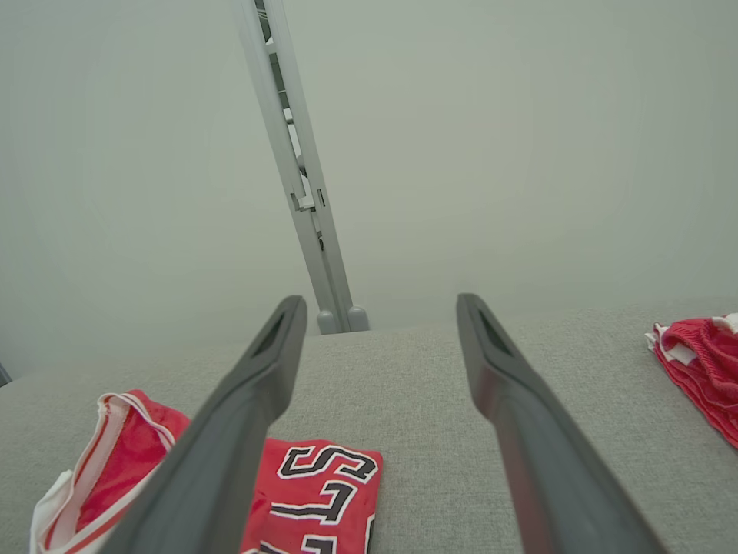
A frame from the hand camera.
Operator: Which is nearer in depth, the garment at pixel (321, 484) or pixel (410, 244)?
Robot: garment at pixel (321, 484)
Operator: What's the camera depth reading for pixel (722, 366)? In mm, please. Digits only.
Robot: 272
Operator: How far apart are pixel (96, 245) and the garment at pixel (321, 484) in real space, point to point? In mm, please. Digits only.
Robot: 860
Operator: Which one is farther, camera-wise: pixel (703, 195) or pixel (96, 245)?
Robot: pixel (96, 245)
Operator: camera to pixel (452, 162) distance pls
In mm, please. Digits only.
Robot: 682
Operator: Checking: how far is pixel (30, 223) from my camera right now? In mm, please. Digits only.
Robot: 837
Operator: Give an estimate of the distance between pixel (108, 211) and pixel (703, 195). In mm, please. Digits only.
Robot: 1161
